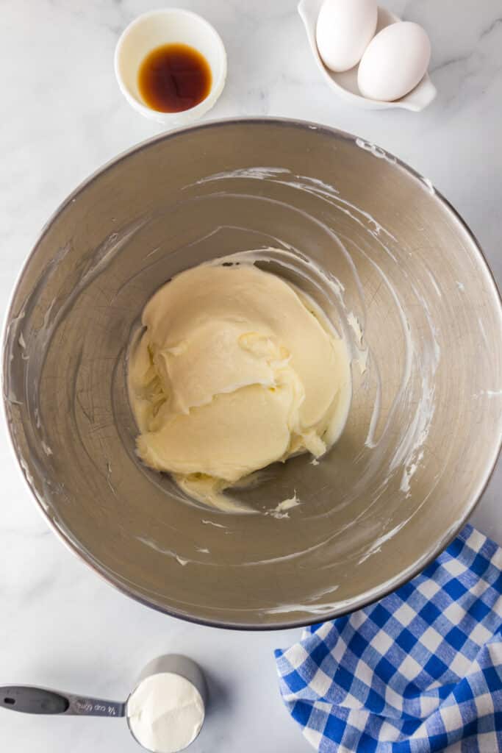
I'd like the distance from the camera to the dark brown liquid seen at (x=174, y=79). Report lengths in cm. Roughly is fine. 61 cm.
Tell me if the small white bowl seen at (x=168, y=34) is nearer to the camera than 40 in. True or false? True.
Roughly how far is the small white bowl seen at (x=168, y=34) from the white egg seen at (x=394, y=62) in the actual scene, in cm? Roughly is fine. 15 cm.
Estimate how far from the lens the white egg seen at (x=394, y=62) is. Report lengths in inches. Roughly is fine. 22 in.
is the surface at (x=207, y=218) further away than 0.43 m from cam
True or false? True.
